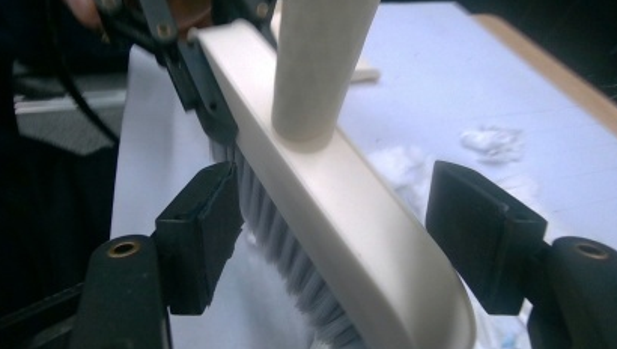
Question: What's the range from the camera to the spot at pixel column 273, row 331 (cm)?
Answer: About 18.9 cm

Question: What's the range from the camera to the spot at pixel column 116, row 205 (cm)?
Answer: About 23.3 cm

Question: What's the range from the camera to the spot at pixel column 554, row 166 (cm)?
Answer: About 31.2 cm

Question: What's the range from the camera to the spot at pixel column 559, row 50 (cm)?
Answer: About 126.4 cm

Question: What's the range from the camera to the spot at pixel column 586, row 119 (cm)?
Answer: About 37.0 cm

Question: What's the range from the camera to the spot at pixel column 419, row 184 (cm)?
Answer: About 27.6 cm

